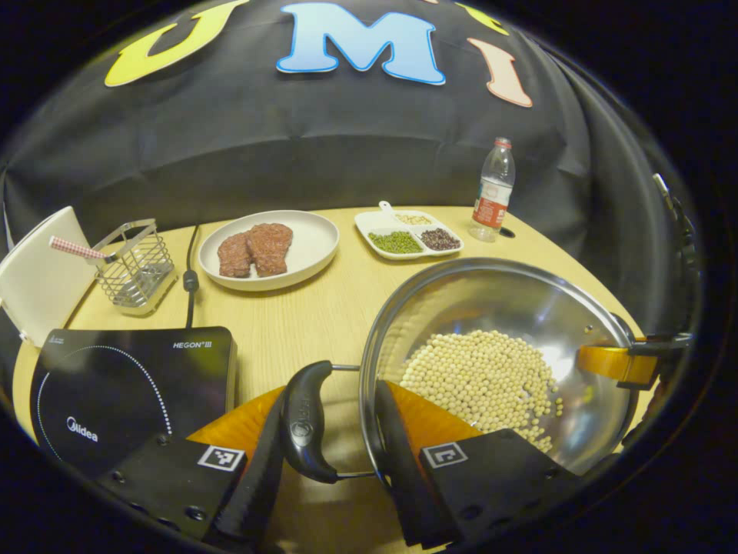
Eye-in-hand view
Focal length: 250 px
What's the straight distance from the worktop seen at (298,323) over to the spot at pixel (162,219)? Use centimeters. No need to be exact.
45 cm
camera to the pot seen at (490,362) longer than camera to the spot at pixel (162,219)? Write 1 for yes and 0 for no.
0
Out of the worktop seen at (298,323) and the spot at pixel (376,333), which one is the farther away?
the worktop seen at (298,323)
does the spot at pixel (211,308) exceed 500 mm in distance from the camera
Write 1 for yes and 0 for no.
0
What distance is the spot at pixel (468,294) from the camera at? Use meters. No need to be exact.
0.24 m
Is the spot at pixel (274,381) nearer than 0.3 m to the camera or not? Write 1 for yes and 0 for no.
1
